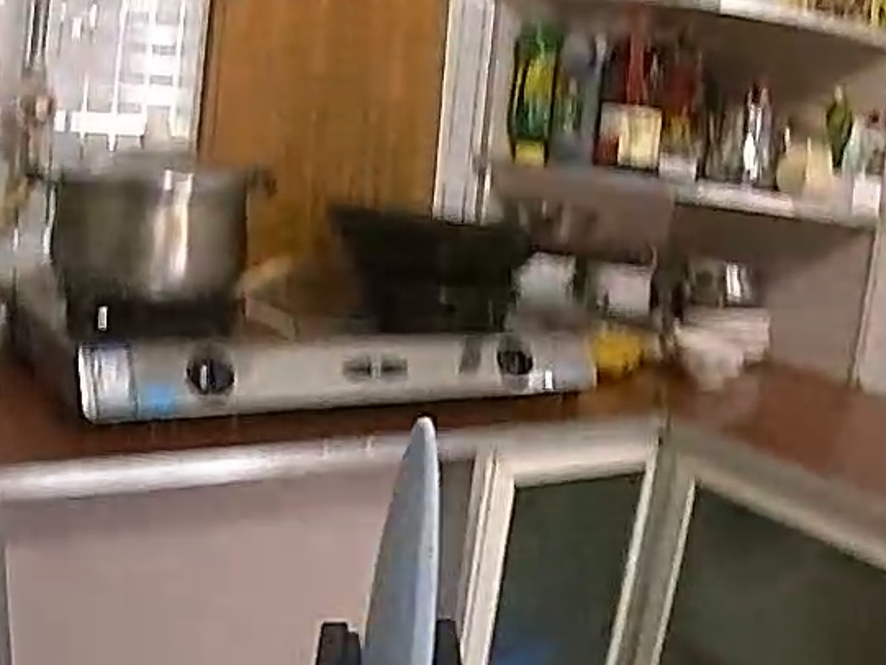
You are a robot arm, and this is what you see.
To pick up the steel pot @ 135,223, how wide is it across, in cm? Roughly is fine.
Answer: 24
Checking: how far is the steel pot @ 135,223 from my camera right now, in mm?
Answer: 1130
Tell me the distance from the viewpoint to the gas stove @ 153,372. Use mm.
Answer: 1058
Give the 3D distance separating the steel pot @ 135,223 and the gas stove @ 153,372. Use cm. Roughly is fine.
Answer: 19
